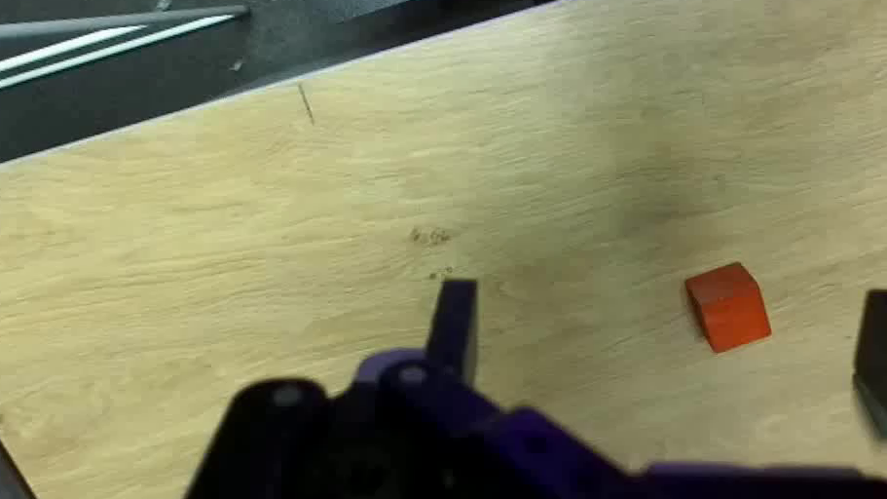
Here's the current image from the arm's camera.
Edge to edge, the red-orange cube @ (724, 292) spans 1.6 in.
